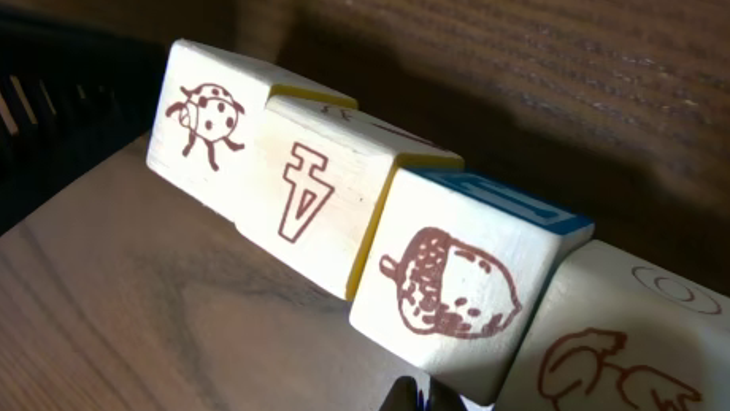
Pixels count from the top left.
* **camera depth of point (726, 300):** 7 cm
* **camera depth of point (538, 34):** 10 cm
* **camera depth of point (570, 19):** 10 cm
